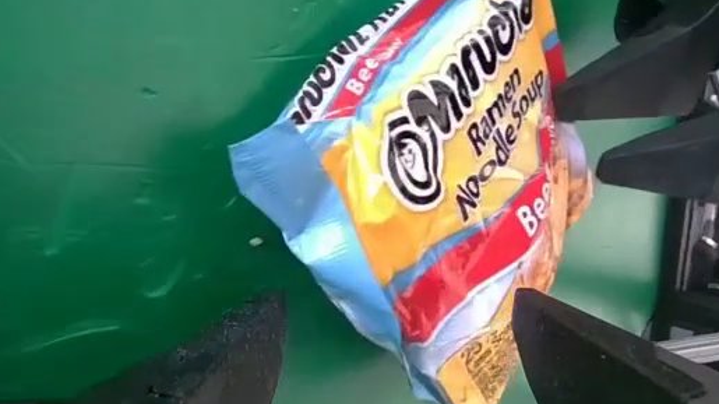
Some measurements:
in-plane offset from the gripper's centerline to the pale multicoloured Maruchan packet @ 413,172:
right 0 cm, up 3 cm
